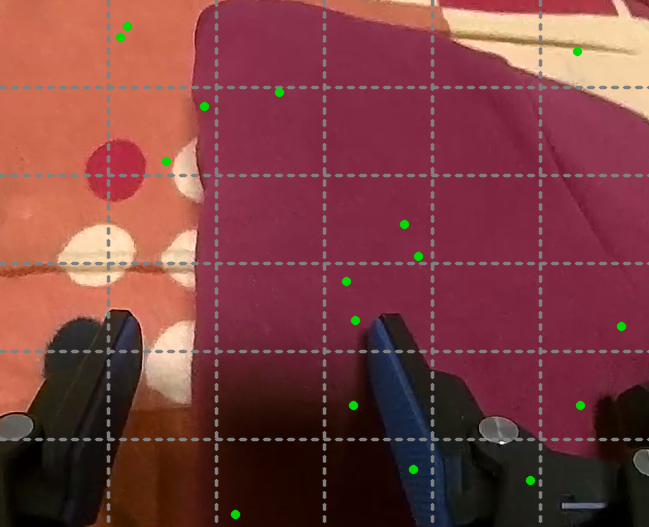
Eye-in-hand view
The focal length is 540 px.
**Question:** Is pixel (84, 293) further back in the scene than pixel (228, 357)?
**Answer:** Yes.

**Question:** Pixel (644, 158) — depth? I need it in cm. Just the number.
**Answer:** 18.8

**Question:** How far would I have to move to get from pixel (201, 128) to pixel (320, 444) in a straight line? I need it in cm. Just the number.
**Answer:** 10.4

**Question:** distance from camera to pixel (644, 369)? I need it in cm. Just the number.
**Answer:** 14.3

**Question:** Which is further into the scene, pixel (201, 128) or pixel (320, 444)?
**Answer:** pixel (201, 128)

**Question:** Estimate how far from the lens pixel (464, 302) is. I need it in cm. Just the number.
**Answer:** 14.3

